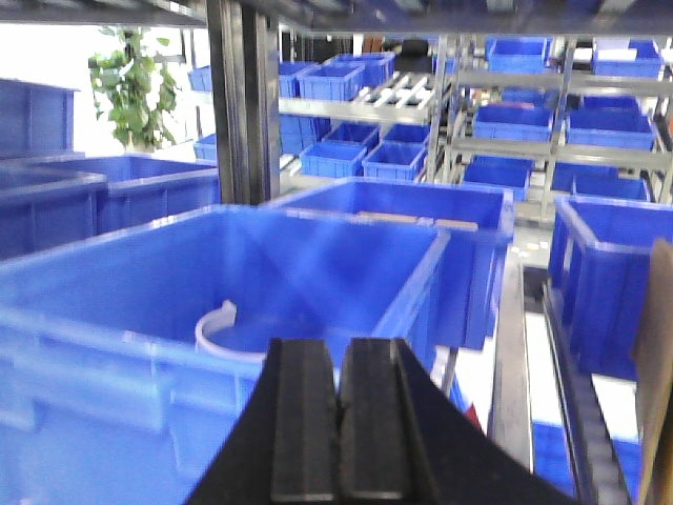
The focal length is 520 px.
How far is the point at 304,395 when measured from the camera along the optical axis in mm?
93

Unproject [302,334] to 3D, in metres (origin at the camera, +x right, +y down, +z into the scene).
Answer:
(-0.052, 0.134, 0.695)

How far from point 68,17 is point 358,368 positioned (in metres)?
1.331

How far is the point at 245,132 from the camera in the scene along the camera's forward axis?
100.2 centimetres

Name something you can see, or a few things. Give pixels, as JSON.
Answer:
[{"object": "cardboard", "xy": [657, 368]}]

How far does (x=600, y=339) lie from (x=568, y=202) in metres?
0.392

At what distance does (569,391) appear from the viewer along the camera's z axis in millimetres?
636

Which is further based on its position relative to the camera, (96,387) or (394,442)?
(96,387)

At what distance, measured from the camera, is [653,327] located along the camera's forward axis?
517 mm

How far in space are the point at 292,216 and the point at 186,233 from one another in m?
0.140

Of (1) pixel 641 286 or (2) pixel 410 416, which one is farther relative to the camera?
(1) pixel 641 286

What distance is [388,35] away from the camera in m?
0.942

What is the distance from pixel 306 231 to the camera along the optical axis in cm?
68.8

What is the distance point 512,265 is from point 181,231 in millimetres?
702

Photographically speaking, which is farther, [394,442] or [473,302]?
[473,302]

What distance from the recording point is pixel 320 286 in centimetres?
69.7

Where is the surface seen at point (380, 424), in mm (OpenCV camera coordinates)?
(7, 32, 87)

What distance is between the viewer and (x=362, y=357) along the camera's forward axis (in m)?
0.108
